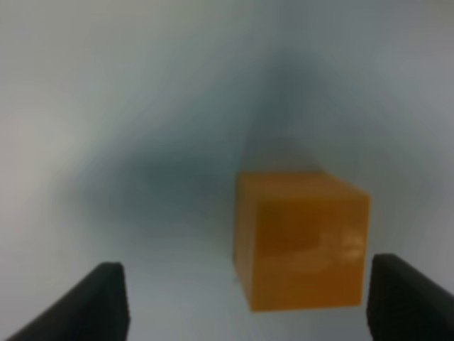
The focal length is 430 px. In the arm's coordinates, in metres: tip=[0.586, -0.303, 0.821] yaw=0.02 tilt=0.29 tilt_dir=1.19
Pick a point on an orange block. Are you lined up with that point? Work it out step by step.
Orange block: pixel (301, 223)
Spot straight below the gripper: (212, 224)
Error right in the picture ≈ 0.025 m
Error up in the picture ≈ 0.009 m
Picture right, in the arm's axes = (cos(yaw), sin(yaw)) = (cos(0.02), sin(0.02)) = (1.000, 0.020)
Picture up, in the arm's axes = (-sin(yaw), cos(yaw)) = (-0.020, 1.000)
Move = error right × picture right + error up × picture up = 0.025 × (1.000, 0.020) + 0.009 × (-0.020, 1.000) = (0.025, 0.009) m
Goal = tip + move = (0.586, -0.303) + (0.025, 0.009) = (0.611, -0.294) m
Distance to move = √(0.025² + 0.009²) = 0.027 m
Lined up (within 0.02 m)? 0.027 ≥ 0.02, so no
